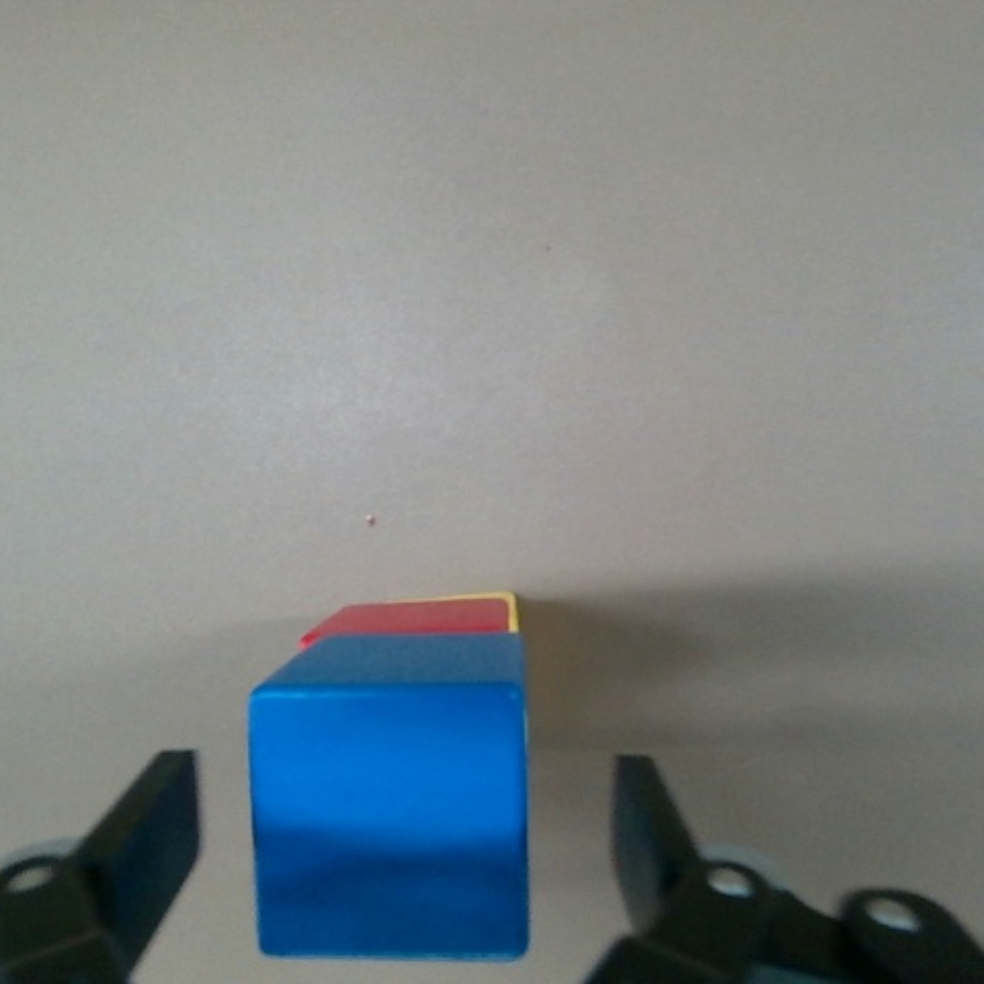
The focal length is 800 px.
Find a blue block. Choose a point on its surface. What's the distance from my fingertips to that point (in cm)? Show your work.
Where the fingertips would meet: at (414, 784), depth ≈ 16.4 cm
Blue block: at (386, 739), depth ≈ 13.8 cm
Forward = object depth − fingertip depth = 13.8 − 16.4 = -2.6 cm
Right of the fingertips ≈ -0.3 cm
Down from the fingertips ≈ -1.7 cm
Straight-line distance = √(forward² + right² + down²) = √((-2.6)² + (-0.3)² + (-1.7)²) = 3.1 cm
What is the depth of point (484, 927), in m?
0.136
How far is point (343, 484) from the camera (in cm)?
28.0
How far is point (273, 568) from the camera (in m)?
0.282
